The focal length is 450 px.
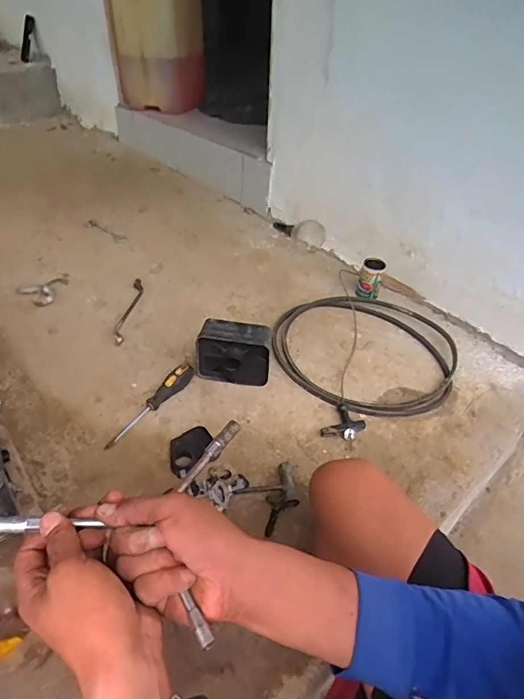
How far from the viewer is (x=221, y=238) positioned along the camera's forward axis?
1249 millimetres

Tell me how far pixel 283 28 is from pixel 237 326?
75.7 centimetres

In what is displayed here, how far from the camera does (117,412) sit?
77.3 centimetres

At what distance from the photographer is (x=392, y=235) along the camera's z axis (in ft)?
3.459

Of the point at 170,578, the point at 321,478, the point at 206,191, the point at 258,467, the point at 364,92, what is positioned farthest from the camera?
the point at 206,191

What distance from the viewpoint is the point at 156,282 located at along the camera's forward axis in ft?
3.451

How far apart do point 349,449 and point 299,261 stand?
60.0cm

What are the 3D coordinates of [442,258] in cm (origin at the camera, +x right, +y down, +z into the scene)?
(41.0, -20.6, 101.9)

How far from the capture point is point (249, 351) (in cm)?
79.7

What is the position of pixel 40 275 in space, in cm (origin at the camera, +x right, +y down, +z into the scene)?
(-51.6, -17.2, 104.5)

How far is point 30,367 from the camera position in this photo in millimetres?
832

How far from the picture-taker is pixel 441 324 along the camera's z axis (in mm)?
1052

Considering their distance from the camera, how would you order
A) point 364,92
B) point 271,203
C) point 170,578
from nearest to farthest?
point 170,578 → point 364,92 → point 271,203

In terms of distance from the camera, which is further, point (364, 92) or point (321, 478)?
point (364, 92)

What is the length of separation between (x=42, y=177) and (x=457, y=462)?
4.829 ft

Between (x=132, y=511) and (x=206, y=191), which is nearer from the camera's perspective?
(x=132, y=511)

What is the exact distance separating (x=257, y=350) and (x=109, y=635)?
547 mm

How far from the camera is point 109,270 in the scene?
106.9 centimetres

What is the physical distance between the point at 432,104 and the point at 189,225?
0.733m

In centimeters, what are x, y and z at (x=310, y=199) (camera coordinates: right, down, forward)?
(12.9, -40.5, 120.7)

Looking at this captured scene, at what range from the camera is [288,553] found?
1.122 ft

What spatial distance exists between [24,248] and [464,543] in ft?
4.021

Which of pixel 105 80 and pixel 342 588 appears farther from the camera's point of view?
pixel 105 80
